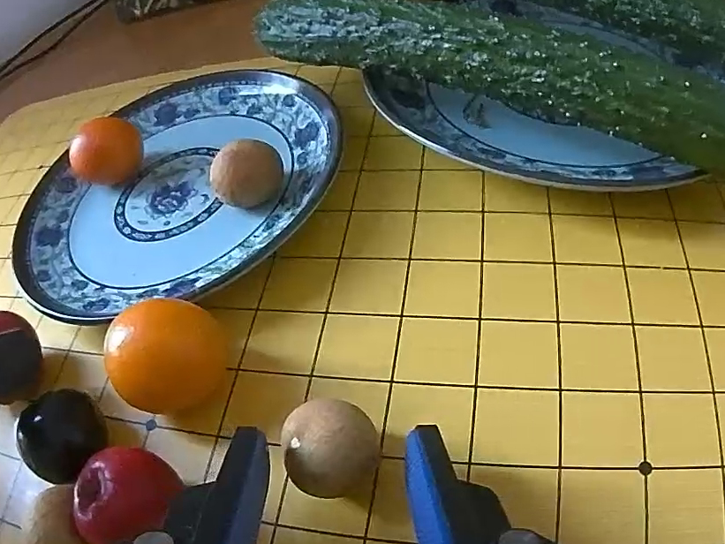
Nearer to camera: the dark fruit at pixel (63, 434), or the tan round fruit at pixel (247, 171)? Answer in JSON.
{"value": "dark fruit"}
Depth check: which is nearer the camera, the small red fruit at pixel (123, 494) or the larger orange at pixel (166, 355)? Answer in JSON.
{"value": "small red fruit"}
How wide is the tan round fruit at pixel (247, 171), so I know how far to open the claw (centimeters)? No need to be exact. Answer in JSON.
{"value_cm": 3}
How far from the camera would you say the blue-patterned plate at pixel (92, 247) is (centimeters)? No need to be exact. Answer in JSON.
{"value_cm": 21}
